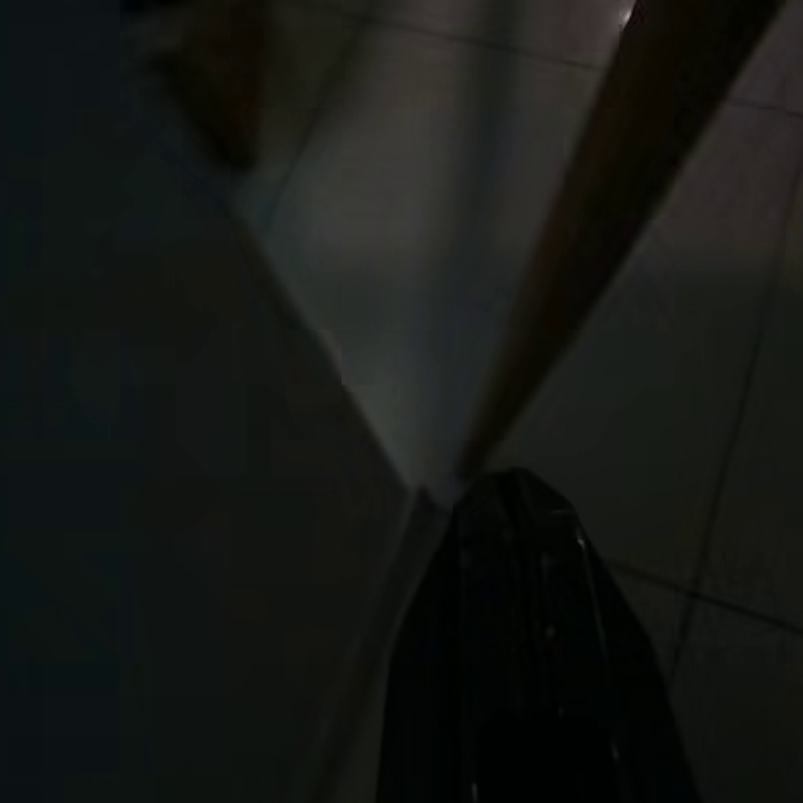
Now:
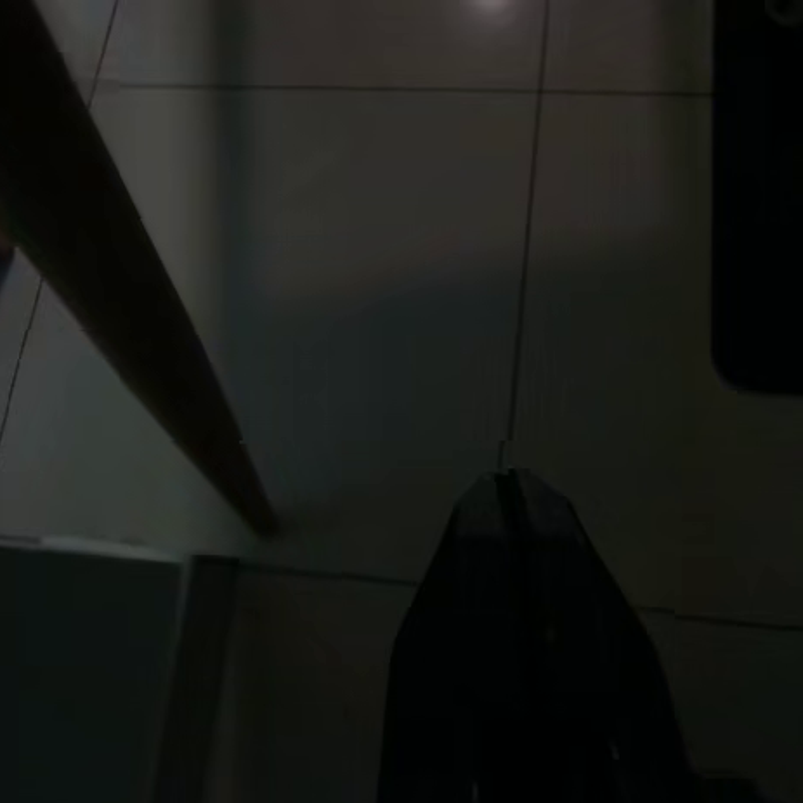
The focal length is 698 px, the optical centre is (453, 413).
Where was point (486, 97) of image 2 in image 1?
[752, 115]
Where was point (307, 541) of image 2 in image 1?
hidden
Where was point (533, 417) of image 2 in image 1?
[763, 417]
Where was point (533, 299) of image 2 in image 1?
[776, 307]
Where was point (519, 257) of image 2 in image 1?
[766, 266]
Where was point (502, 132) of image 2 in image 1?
[764, 149]
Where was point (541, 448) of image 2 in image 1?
[768, 448]
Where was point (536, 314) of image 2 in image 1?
[778, 322]
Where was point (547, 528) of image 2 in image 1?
on the gripper
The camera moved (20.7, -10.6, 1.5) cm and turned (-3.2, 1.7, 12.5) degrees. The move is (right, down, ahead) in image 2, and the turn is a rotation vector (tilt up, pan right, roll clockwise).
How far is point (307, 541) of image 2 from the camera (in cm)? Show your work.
Same point in image 1: hidden, so can't triangulate
Estimated depth ≈ 69.0 cm
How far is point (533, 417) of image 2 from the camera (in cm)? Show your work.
Same point in image 1: (763, 417)
Lens distortion: small
Without the rotation = (763, 417) rotated by (3.2, -1.7, -12.5) degrees = (729, 314)
Parallax in x = 729 - 533 = 196 px
Pixels from centre = 729 - 453 = 276 px
Depth = (focal length · move right - pixels from centre · move ahead) / parallax = (698 · 20.7 - 276 · 1.5) / 196 = (14448.6 - 414) / 196 = 14034.6 / 196 = 71.6 cm
